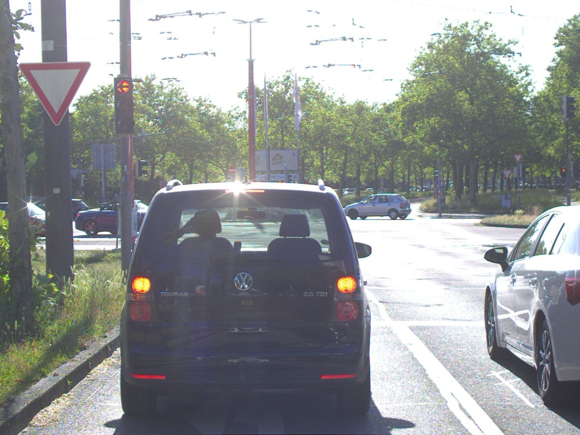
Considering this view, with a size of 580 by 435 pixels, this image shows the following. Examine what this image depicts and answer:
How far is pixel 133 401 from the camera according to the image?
829 cm

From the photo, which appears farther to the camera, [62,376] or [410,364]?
[410,364]

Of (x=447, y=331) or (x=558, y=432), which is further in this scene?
(x=447, y=331)

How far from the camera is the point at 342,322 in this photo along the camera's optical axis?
316 inches

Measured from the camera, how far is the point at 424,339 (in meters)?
13.5

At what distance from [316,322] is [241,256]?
6.05 ft

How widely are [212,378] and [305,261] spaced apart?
3.16 ft

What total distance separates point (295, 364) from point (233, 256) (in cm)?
205

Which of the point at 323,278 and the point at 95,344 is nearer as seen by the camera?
the point at 323,278

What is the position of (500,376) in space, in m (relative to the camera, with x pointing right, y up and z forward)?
(1.81, -1.36, 10.70)

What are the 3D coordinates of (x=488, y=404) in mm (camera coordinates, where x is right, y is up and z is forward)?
(1477, -1383, 9266)

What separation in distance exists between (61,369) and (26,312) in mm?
2428

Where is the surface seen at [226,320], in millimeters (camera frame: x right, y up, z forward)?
(-410, -664, 8064)

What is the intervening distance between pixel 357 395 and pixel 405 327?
21.4ft

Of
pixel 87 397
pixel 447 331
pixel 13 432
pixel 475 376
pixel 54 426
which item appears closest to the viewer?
pixel 13 432

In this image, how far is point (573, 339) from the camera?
857 centimetres

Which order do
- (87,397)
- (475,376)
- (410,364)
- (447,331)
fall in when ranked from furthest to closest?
(447,331) > (410,364) > (475,376) > (87,397)

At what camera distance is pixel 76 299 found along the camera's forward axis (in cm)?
1380

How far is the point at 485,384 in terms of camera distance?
1018cm

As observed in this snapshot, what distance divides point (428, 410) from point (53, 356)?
354 centimetres

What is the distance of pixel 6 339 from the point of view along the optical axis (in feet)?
37.0

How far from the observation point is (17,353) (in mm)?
10501

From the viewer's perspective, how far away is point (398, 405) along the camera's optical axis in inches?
365
